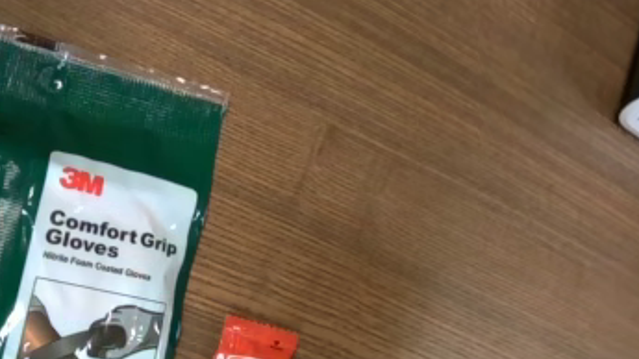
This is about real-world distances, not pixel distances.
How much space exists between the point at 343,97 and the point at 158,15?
0.09 metres

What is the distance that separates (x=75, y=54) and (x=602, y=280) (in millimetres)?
295

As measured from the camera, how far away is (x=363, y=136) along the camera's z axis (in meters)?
0.29

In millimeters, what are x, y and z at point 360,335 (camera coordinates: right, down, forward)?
(18, 72, 274)

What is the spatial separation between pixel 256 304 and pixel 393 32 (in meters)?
0.15

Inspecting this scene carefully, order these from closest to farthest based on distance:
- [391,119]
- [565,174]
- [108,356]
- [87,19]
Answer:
[108,356], [87,19], [391,119], [565,174]

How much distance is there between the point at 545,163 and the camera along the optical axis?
1.109 feet

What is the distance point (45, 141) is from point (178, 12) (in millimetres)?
82

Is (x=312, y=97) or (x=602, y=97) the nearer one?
(x=312, y=97)

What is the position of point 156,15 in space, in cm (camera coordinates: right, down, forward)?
(-6.8, -6.8, 25.1)

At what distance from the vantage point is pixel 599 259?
1.140ft

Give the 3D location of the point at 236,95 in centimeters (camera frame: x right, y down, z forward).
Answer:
(-3.7, -3.6, 26.3)

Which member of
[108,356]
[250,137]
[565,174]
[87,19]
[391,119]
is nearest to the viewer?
[108,356]

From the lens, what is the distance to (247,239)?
10.05 inches

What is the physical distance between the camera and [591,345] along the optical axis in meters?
0.34

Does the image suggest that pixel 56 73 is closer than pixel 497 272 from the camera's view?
Yes

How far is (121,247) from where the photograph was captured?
0.22 meters

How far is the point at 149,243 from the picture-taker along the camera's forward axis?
0.22 metres

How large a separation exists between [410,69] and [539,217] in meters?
0.11

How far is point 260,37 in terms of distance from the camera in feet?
0.89

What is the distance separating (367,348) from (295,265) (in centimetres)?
5.3

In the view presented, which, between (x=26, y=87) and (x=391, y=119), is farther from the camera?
(x=391, y=119)

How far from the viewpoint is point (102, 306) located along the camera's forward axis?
0.688 ft
